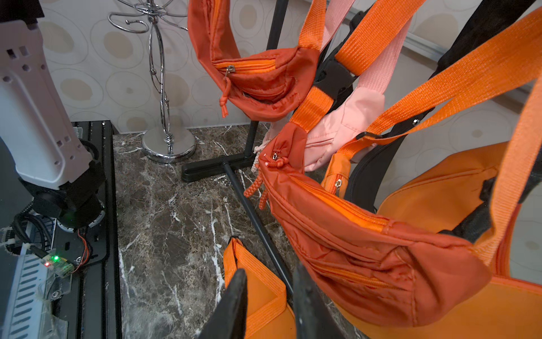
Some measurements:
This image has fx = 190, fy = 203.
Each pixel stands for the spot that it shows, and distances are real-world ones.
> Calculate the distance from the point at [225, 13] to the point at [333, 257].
28.1 cm.
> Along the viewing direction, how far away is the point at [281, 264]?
41.6 cm.
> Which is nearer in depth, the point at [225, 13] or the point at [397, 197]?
The point at [225, 13].
